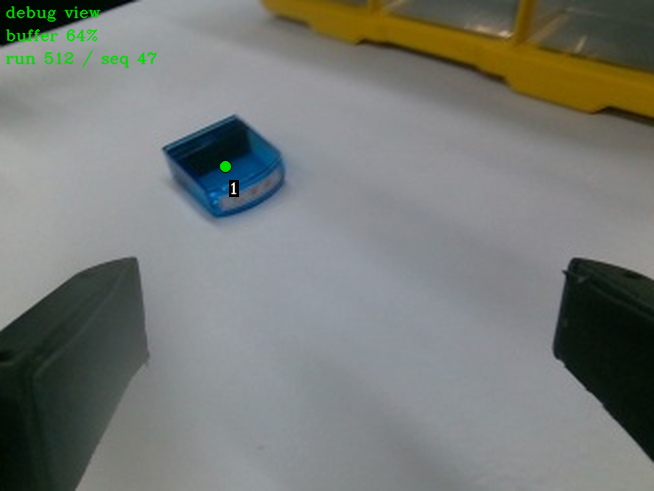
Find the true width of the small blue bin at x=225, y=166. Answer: 2.1 inches
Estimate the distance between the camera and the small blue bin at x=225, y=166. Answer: 10.3 inches
